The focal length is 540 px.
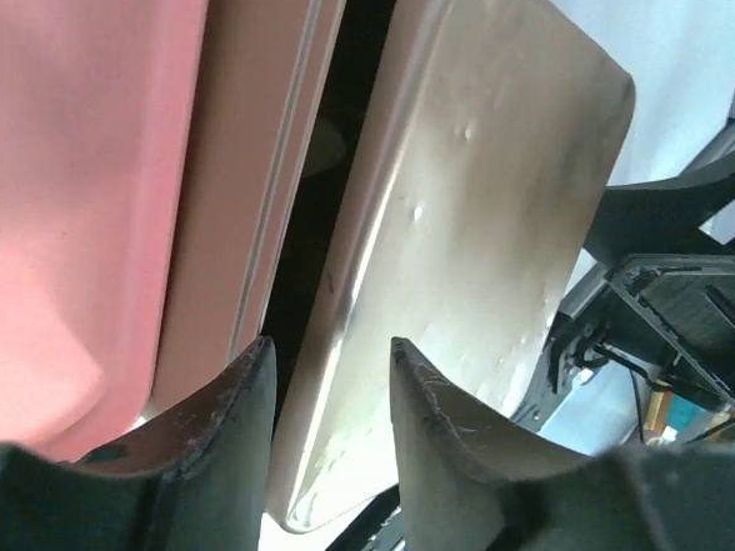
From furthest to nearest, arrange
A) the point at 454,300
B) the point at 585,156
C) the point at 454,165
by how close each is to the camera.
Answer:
1. the point at 585,156
2. the point at 454,300
3. the point at 454,165

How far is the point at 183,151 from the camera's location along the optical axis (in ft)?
0.517

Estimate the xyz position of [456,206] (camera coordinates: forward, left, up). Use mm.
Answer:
(177, -29, 22)

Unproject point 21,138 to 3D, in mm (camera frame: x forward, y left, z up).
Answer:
(135, 91, 36)

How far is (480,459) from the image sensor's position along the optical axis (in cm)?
6.9

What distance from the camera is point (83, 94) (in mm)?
142

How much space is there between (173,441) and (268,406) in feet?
0.167

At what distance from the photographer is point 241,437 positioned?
0.093m

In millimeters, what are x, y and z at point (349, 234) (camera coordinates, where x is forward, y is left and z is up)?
(149, 5, 11)

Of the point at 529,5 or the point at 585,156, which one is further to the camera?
the point at 585,156

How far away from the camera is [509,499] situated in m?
0.047

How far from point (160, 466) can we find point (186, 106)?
12.1 centimetres

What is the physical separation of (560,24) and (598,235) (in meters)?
0.138

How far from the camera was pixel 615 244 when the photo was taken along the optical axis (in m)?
0.300

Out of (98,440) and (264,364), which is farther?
(98,440)

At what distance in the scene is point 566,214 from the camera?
24.8 cm

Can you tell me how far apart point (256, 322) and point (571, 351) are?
0.438 m

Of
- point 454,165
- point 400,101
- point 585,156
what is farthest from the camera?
point 585,156

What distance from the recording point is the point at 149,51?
14.9 centimetres

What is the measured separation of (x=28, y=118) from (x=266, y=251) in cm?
7.1

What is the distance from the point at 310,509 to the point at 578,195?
178 millimetres

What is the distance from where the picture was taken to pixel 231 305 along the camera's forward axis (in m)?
0.155

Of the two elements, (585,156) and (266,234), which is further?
(585,156)
